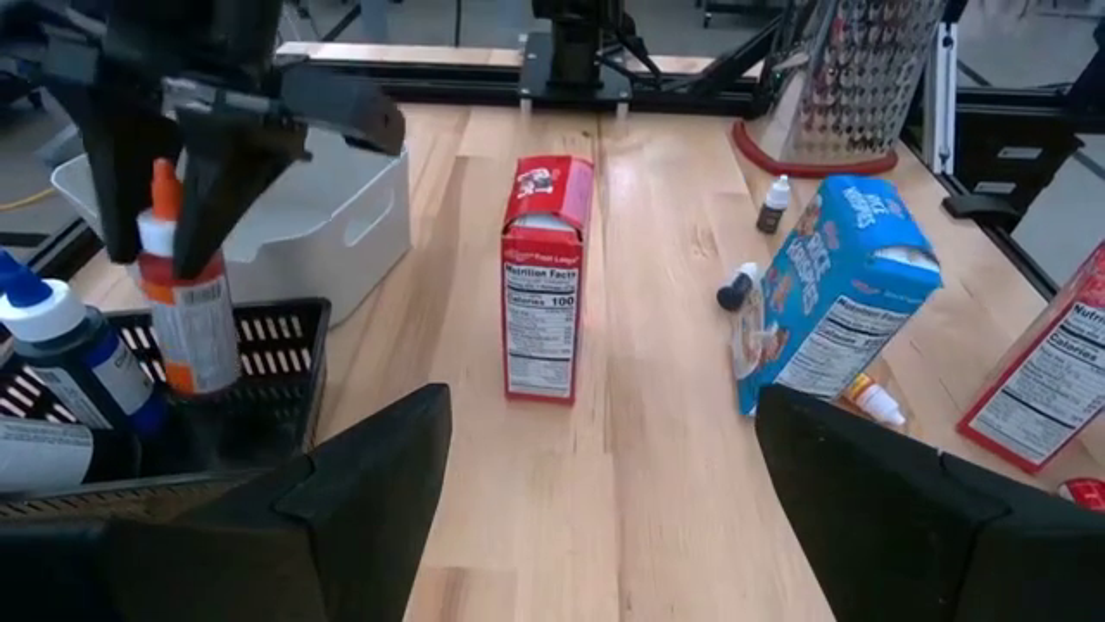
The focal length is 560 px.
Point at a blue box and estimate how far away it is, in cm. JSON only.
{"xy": [841, 285], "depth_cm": 24.5}
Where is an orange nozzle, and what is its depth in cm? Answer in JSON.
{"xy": [166, 194], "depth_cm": 24.4}
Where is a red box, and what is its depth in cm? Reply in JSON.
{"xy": [548, 279], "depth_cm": 26.4}
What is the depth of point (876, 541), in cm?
7.4
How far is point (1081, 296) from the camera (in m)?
0.253
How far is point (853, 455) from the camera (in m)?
0.078
